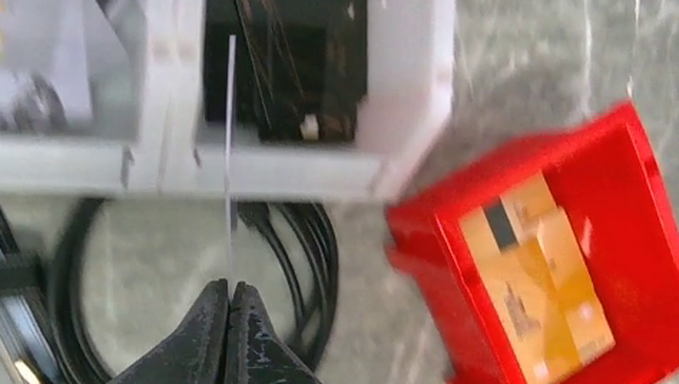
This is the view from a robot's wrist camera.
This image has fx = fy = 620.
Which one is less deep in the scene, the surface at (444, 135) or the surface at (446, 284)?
The surface at (446, 284), it seems.
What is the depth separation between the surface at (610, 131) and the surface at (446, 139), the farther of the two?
Roughly 5.9 cm.
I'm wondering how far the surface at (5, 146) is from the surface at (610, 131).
Around 27.5 cm.
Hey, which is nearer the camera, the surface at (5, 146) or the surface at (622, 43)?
The surface at (5, 146) is nearer.
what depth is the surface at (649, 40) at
Looks like 42.1 cm.
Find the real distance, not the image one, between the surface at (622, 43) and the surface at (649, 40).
Estimated: 2.1 cm.
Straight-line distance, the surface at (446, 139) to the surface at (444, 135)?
That's roughly 0.3 cm.
